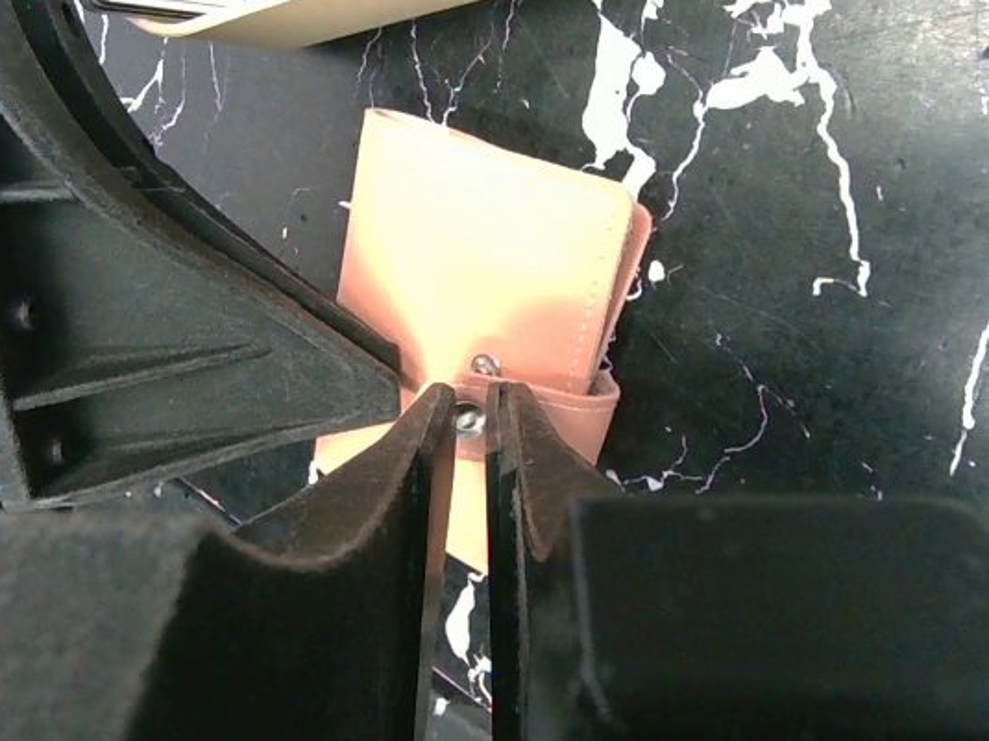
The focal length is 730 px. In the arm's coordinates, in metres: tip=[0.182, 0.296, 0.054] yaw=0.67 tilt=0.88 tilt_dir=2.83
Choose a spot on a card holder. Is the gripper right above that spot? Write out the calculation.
Card holder: pixel (494, 259)
Where the gripper would land: (526, 372)
Gap right in the picture ≈ -0.008 m
Gap up in the picture ≈ 0.025 m
Picture right, in the arm's axes = (cos(yaw), sin(yaw)) = (cos(0.67), sin(0.67)) = (0.784, 0.621)
Picture up, in the arm's axes = (-sin(yaw), cos(yaw)) = (-0.621, 0.784)
Move = gap right × picture right + gap up × picture up = -0.008 × (0.784, 0.621) + 0.025 × (-0.621, 0.784) = (-0.022, 0.015) m
Target = tip + move = (0.182, 0.296) + (-0.022, 0.015) = (0.160, 0.311) m
Length of the move = √((-0.022)² + 0.015²) = 0.027 m
Lined up (within 0.02 m)? 0.027 ≥ 0.02, so no
